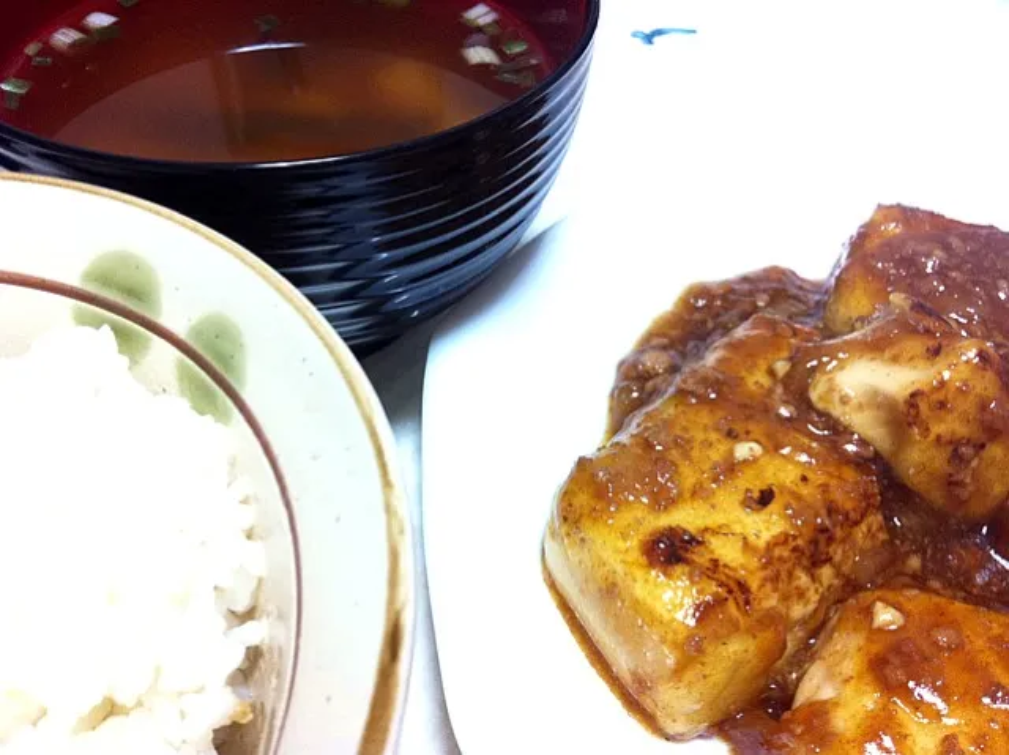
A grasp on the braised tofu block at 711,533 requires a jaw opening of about 0.042 metres.
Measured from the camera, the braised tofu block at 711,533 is 0.205 metres away.
